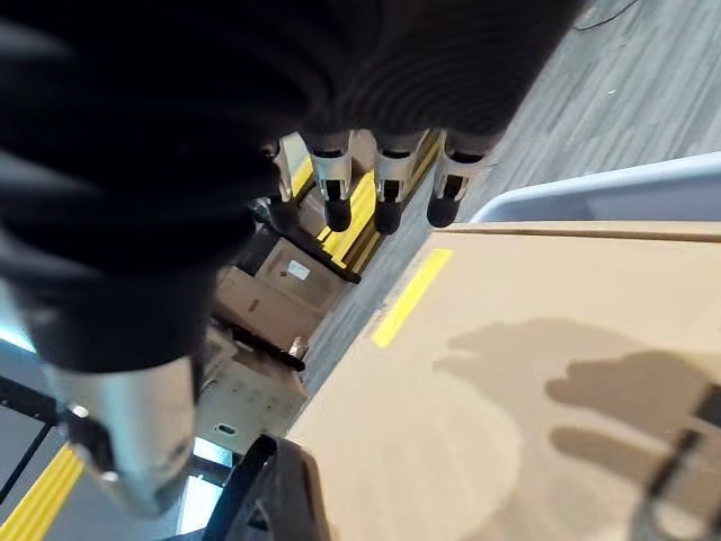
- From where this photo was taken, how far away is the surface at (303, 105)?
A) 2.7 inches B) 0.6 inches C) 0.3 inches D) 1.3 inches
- A
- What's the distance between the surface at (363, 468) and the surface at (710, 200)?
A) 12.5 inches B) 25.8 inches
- A
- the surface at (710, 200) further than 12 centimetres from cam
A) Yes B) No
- A
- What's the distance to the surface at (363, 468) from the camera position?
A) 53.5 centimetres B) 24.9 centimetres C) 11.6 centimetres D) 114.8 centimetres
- B
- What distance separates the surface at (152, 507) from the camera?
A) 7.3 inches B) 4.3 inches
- B
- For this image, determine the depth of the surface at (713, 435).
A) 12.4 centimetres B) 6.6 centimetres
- A
